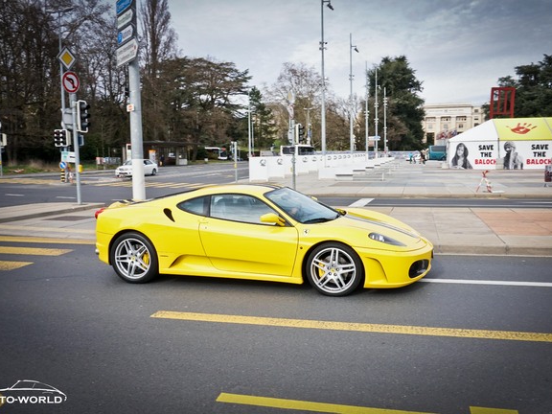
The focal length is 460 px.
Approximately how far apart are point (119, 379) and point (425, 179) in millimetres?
25519

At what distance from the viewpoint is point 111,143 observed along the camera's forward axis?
2246 inches

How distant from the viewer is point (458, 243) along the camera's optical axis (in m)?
7.87

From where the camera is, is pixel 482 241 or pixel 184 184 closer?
pixel 482 241

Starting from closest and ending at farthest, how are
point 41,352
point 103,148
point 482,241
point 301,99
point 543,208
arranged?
point 41,352 < point 482,241 < point 543,208 < point 103,148 < point 301,99

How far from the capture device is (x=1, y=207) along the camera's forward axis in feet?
49.7

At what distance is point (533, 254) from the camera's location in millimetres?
7414

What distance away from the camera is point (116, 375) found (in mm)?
3586

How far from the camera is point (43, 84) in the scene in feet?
151

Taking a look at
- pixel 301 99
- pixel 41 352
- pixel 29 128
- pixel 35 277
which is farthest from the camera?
pixel 301 99

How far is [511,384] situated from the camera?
3.28 metres

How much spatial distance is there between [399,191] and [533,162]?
23.8 metres

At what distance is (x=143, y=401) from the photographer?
3.19 m

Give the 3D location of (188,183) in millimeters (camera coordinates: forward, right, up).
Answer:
(29840, -5621, 1507)

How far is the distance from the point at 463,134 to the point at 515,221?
32.1 m

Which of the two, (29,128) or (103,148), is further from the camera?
(103,148)

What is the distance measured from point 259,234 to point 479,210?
9.27 metres

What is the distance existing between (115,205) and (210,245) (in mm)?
1852

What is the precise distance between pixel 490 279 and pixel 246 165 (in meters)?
57.8

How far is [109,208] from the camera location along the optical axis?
260 inches

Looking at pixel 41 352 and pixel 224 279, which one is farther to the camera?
pixel 224 279

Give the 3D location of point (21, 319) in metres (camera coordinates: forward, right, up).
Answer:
(4.90, -2.66, -1.18)

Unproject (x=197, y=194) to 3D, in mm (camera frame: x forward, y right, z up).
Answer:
(6154, -1033, 171)
